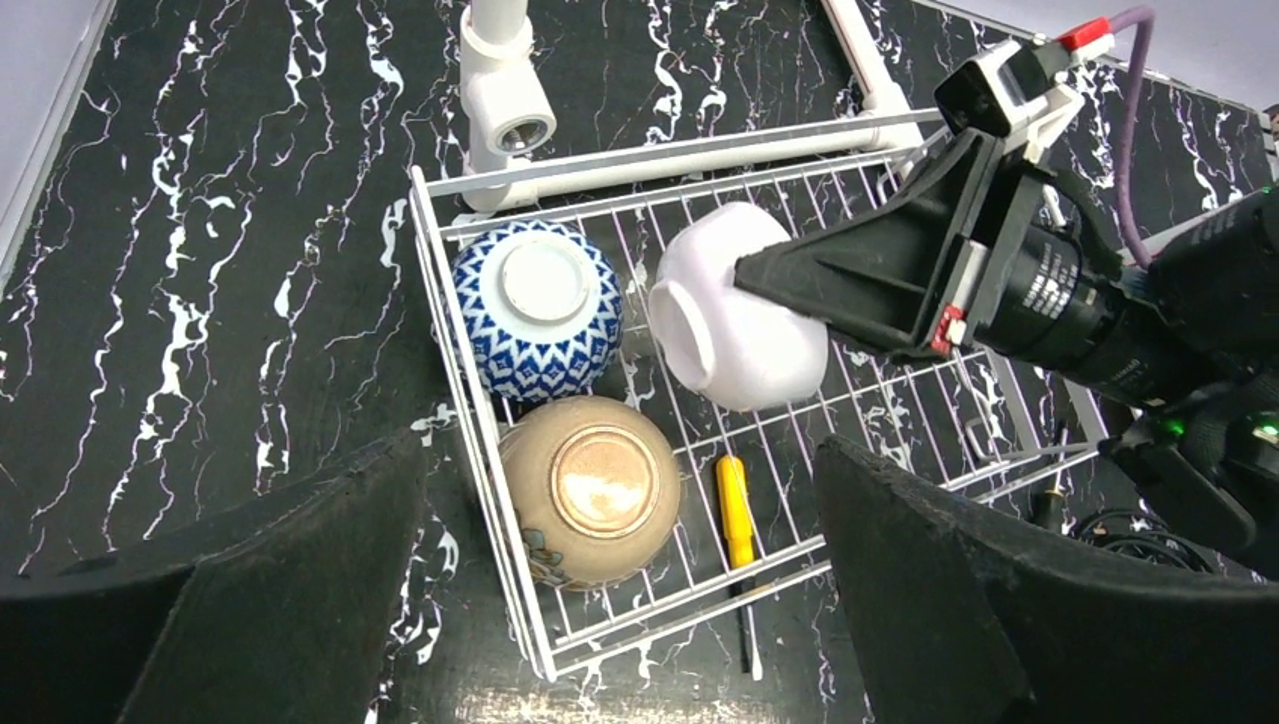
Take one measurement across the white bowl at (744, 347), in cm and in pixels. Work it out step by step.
Actual size ~ 9.5 cm
Edge pixels: (696, 222), (768, 406)
Apparent size = sqrt((768 - 696)**2 + (406 - 222)**2) = 198 px
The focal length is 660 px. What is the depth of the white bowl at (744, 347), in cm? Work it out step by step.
Distance from the camera = focal length * actual size / apparent size = 660 * 9.5 / 198 = 31.7 cm
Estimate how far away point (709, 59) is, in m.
0.557
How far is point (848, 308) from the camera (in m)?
0.288
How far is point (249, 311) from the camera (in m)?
0.412
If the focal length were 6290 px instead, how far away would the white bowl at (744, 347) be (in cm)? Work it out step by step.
Distance from the camera = focal length * actual size / apparent size = 6290 * 9.5 / 198 = 301.8 cm
